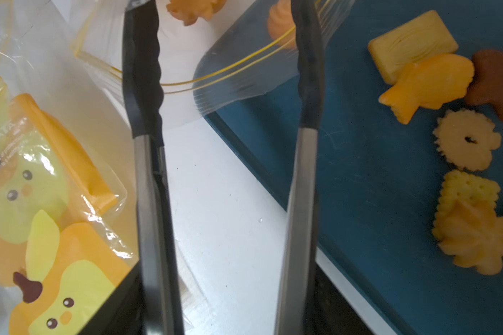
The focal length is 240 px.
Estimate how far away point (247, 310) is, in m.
0.184
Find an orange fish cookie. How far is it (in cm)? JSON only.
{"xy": [432, 81], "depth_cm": 17.4}
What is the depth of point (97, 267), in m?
0.169
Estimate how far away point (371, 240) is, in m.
0.180
